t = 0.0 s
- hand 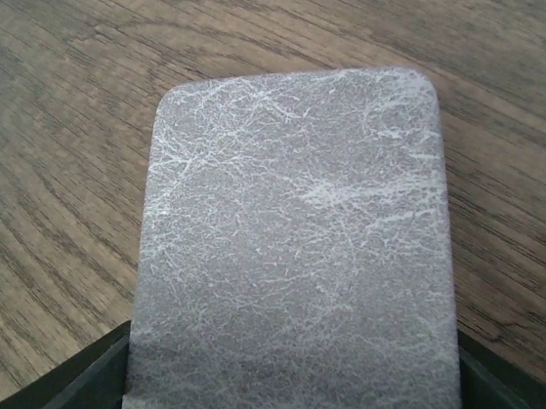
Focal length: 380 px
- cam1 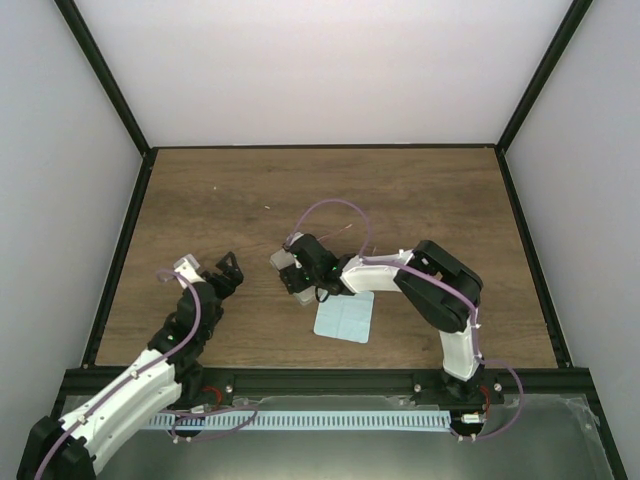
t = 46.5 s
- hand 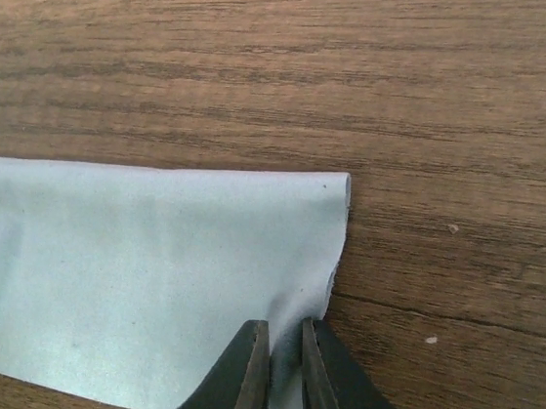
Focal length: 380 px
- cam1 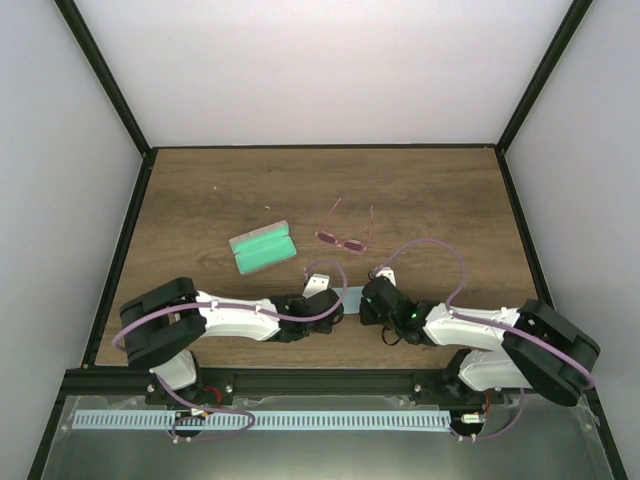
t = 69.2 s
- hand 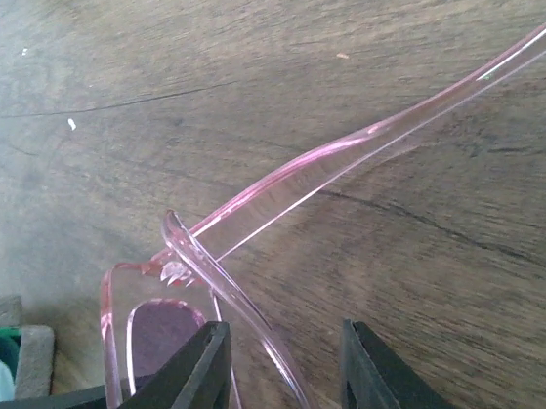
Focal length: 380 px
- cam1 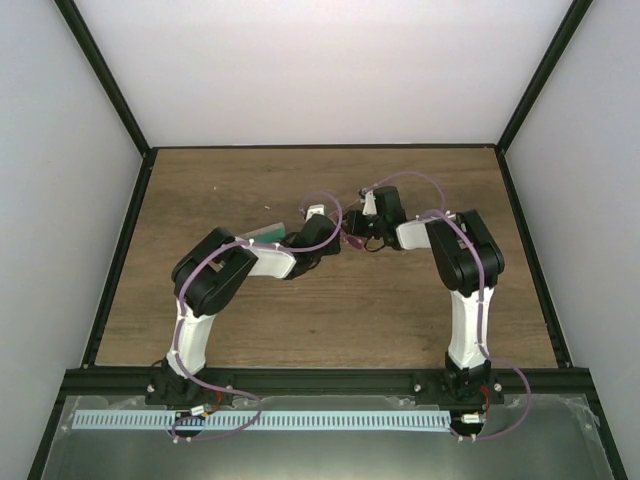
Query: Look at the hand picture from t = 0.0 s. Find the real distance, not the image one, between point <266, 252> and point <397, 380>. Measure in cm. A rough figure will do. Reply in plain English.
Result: Estimated: 3cm.
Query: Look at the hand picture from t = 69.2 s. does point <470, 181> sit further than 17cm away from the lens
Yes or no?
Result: No
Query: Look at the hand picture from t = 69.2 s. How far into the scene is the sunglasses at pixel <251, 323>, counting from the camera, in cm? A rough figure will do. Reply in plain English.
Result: Around 12cm.
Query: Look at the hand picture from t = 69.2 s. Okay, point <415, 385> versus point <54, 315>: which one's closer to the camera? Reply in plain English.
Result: Point <415, 385> is the nearer one.
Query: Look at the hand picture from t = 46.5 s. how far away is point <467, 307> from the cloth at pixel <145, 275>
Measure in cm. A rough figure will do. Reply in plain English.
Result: About 9cm apart.
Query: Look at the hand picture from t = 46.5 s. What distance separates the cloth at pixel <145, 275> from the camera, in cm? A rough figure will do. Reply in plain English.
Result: About 11cm.
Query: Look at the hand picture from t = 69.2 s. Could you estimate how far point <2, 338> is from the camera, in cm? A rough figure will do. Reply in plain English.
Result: Somewhere near 19cm.
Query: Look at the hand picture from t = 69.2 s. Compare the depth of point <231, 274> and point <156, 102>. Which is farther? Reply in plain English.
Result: That would be point <156, 102>.
